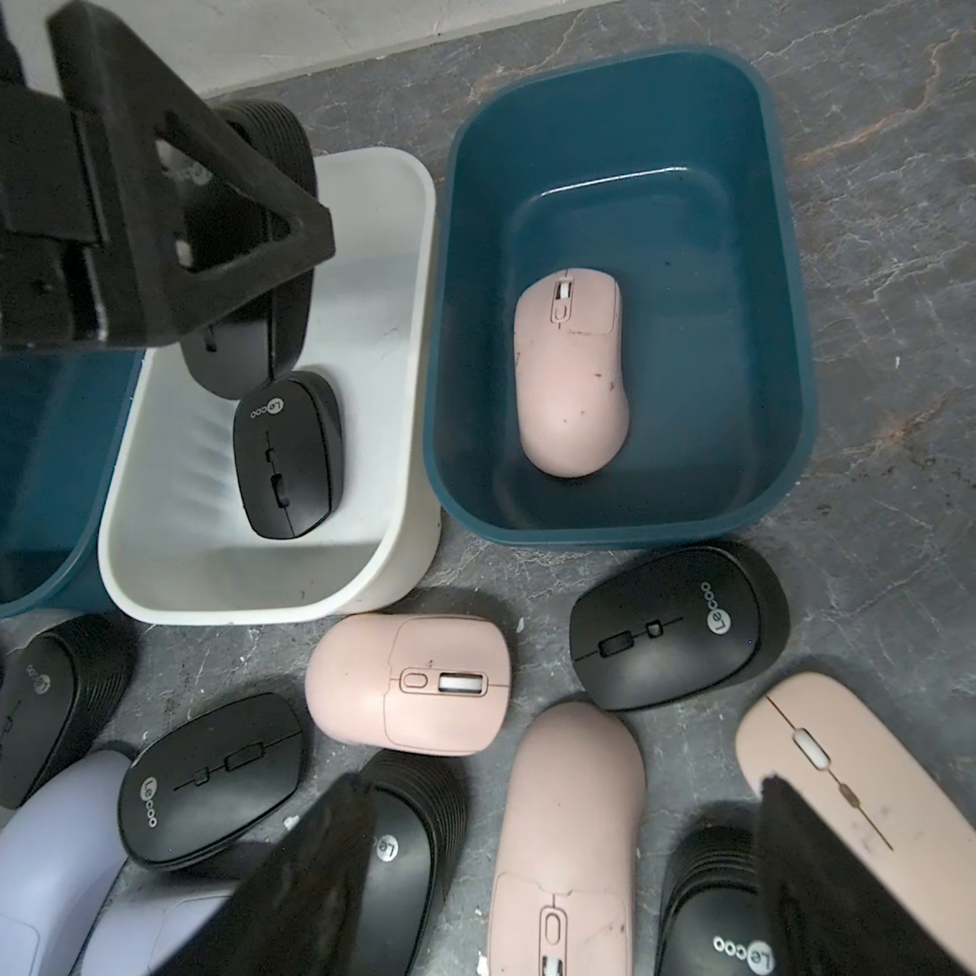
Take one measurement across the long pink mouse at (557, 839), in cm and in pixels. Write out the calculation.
Physical span ~ 5.5 cm
Edges: (501, 835), (636, 845)
Span in the image = sqrt((636 - 501)**2 + (845 - 835)**2) = 135 px
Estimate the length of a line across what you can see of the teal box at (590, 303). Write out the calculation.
Physical span ~ 16.6 cm
Edges: (431, 318), (802, 285)
Span in the image = sqrt((802 - 431)**2 + (318 - 285)**2) = 372 px
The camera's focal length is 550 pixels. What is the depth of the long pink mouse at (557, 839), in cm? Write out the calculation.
Depth = focal length * physical span / span in the image = 550 * 5.5 / 135 = 22.4 cm
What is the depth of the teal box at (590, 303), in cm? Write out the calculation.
Depth = focal length * physical span / span in the image = 550 * 16.6 / 372 = 24.5 cm
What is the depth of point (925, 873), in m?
0.195
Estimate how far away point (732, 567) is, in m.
0.236
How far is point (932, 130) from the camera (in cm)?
31.2
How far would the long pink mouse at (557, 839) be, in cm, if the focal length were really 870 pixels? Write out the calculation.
Depth = focal length * physical span / span in the image = 870 * 5.5 / 135 = 35.4 cm
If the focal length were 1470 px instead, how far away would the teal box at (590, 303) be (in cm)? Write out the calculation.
Depth = focal length * physical span / span in the image = 1470 * 16.6 / 372 = 65.6 cm
